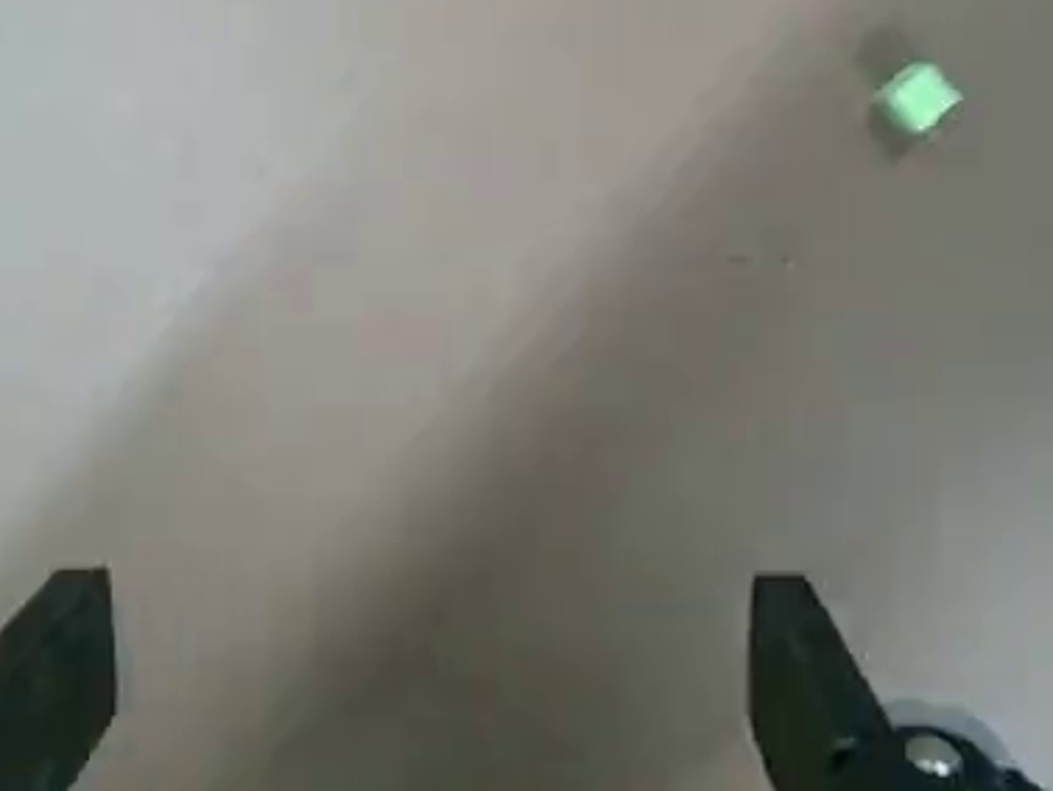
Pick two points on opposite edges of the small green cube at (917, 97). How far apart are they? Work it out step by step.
Actual size ≈ 2.9 cm
Opposite edges: (892, 124), (943, 72)
Apparent size = √((943 − 892)² + (124 − 72)²) = 73 px
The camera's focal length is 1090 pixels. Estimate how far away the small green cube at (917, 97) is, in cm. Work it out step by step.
Depth = focal length × actual size / apparent size = 1090 × 2.9 / 73 = 43.3 cm
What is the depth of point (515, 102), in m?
0.47
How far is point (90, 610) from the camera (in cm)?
13.3
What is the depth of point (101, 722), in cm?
13.8
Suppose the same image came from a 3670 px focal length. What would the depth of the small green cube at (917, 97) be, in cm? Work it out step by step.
Depth = focal length × actual size / apparent size = 3670 × 2.9 / 73 = 145.8 cm
